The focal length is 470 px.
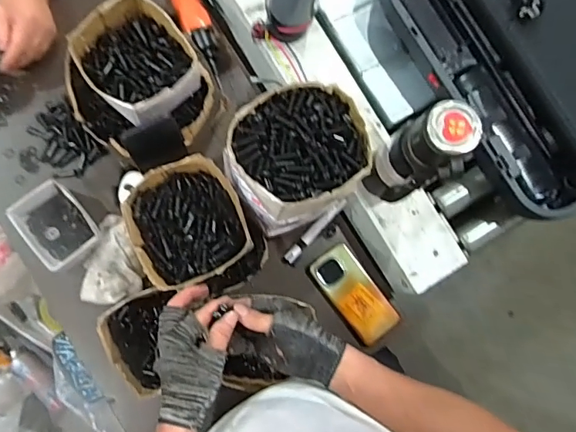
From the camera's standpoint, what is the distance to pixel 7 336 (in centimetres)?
128.8

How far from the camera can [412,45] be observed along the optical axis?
2.554ft

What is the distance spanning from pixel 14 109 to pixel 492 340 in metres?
1.553

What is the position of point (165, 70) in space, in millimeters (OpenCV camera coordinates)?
(-182, -215, 696)

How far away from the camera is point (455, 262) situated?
2.546 feet

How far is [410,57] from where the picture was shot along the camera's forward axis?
79.0 centimetres

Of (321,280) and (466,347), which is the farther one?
(466,347)

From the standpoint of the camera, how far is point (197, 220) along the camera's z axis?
2.141 ft

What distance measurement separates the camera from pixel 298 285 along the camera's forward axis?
2.606 feet

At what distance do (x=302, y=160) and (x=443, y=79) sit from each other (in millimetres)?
325

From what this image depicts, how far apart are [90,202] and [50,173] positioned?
0.083 m

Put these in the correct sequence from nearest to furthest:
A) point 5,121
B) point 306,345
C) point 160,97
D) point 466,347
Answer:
point 306,345
point 160,97
point 5,121
point 466,347

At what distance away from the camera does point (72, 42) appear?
0.658 meters

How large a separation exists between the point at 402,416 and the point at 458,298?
1148mm

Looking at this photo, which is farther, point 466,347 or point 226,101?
point 466,347

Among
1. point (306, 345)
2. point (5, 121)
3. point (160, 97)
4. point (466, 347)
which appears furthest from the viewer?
point (466, 347)

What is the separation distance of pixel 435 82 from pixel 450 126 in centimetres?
24.2

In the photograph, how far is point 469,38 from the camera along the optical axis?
80.1 centimetres

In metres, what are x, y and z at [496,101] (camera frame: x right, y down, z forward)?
(0.344, -0.190, 0.814)

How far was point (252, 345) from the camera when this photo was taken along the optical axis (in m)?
0.589

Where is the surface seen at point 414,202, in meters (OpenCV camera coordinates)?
(0.204, -0.021, 0.781)

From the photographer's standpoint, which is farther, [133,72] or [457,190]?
[457,190]

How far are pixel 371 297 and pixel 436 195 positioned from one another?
200 millimetres
